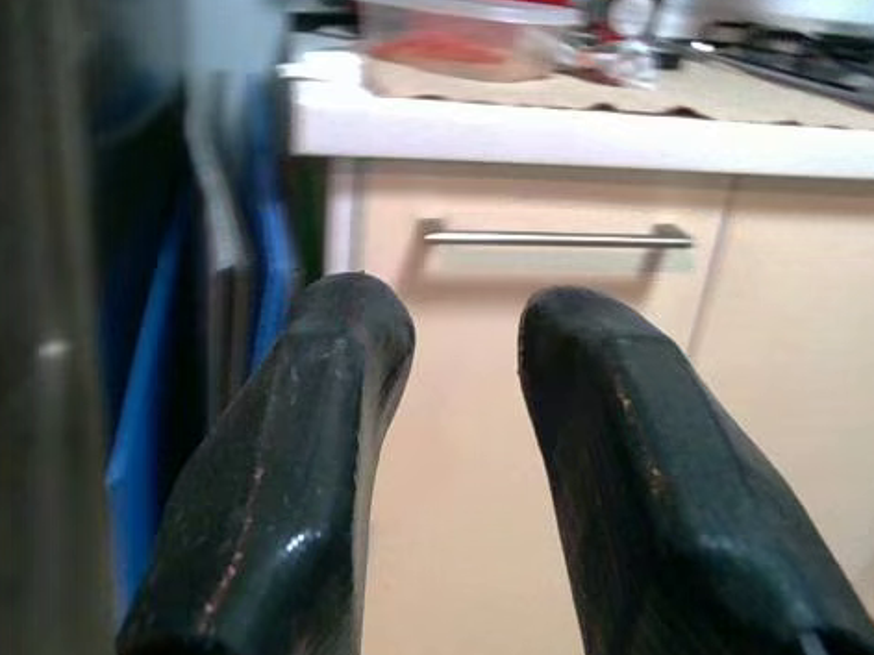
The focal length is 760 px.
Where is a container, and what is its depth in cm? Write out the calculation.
Location: (528, 45)
Edge pixels: (361, 22), (560, 48)
Size in the image = √((560 − 361)² + (48 − 22)²) = 201 px
Actual size ≈ 16.5 cm
Distance from the camera = focal length × actual size ÷ size in the image = 760 × 16.5 ÷ 201 = 62.4 cm
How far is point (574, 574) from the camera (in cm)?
8.1
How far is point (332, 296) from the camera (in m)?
0.091
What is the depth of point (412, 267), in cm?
51.8
